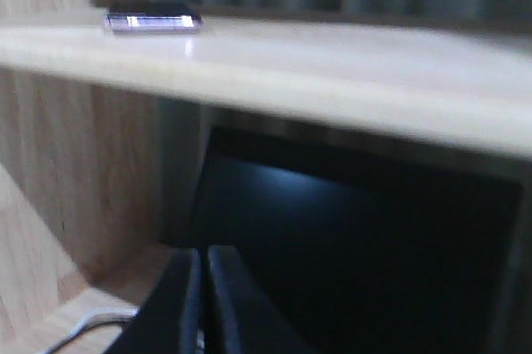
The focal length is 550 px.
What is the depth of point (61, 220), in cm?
61.3
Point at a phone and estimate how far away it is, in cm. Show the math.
Position in the image: (145, 16)
Endpoints: (106, 16), (199, 16)
Size in the image = 199 - 106 = 93 px
True size ≈ 7.0 cm
Depth = focal length * true size / size in the image = 550 * 7.0 / 93 = 41.4 cm
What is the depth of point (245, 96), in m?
0.282
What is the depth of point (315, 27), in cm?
46.2
